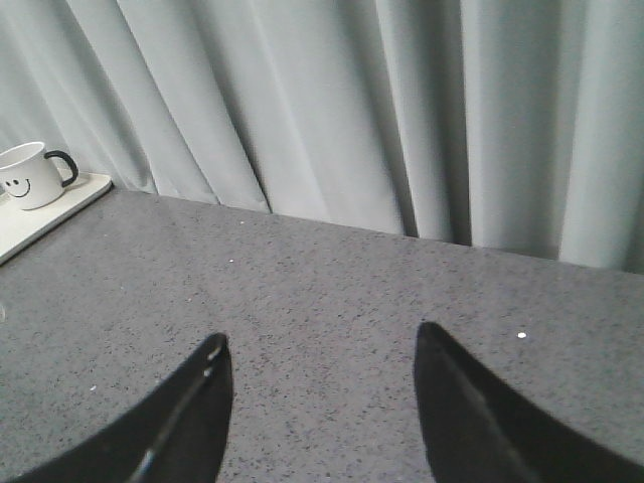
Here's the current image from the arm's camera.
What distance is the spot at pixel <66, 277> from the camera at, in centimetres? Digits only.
65.5
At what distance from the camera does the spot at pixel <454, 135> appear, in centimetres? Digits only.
49.0
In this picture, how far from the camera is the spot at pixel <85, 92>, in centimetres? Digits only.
70.1
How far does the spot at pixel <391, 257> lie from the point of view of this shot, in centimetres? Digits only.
53.7
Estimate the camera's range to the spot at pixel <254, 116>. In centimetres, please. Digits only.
58.5
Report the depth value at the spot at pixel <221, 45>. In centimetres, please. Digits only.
55.0
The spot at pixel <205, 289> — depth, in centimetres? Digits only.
56.6
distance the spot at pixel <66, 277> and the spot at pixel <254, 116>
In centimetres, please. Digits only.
32.9
